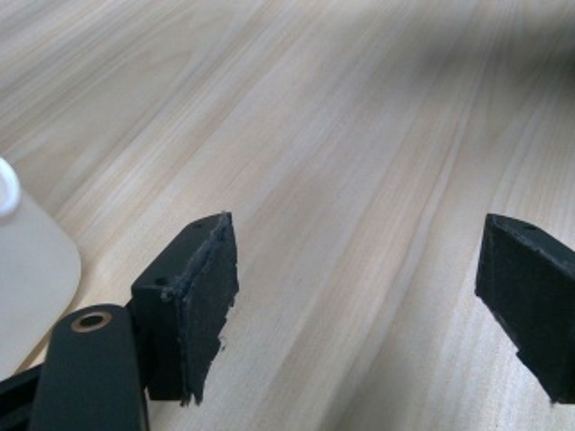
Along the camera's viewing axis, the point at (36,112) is 8.3in out.
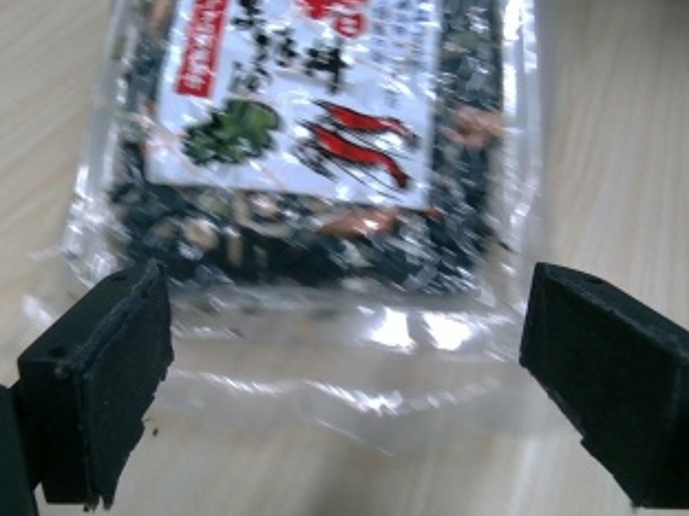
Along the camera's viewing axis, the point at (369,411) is 6.1in out.
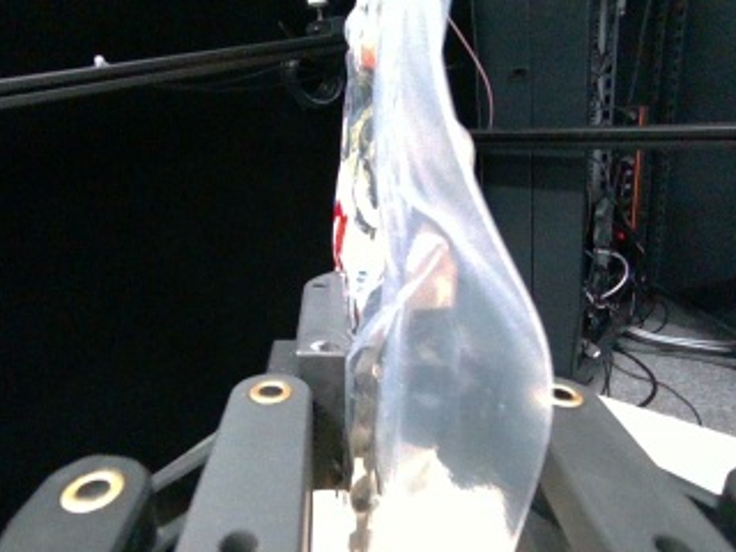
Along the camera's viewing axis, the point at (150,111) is 34.7in out.
